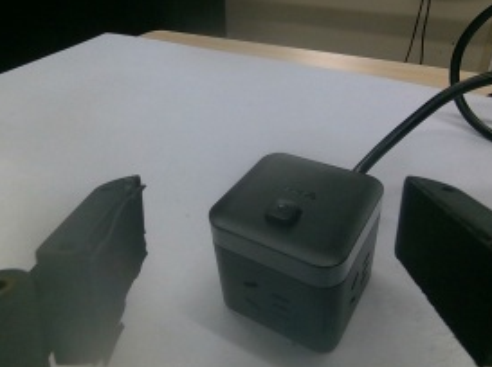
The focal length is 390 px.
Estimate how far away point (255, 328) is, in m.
0.181
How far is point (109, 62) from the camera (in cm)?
50.1
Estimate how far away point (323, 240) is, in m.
0.144
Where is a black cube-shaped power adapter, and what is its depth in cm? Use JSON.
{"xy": [296, 216], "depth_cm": 15.3}
